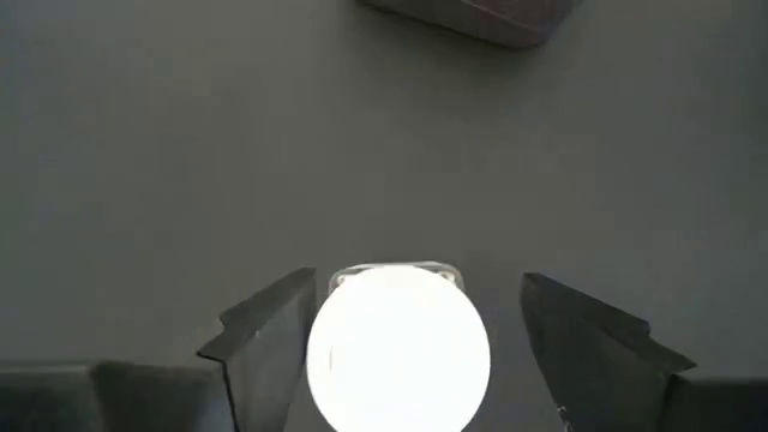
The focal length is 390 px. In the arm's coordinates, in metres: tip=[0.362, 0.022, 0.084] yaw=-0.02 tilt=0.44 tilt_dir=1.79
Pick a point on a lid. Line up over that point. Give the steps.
Lid: at (399, 348)
Going straight down, the gripper lands at: (422, 284)
Gap right in the picture ≈ -0.006 m
Gap up in the picture ≈ -0.014 m
Picture right, in the arm's axes = (cos(yaw), sin(yaw)) = (cos(-0.02), sin(-0.02)) = (1.000, -0.020)
Picture up, in the arm's axes = (-sin(yaw), cos(yaw)) = (0.020, 1.000)
Move = gap right * picture right + gap up * picture up = -0.006 * (1.000, -0.020) + (-0.014) * (0.020, 1.000) = (-0.006, -0.014) m
New position = tip + move = (0.362, 0.022) + (-0.006, -0.014) = (0.356, 0.008) m
Distance to move = sqrt((-0.006)^2 + (-0.014)^2) = 0.015 m
Lined up already (within 0.02 m)? 0.015 < 0.02, so yes
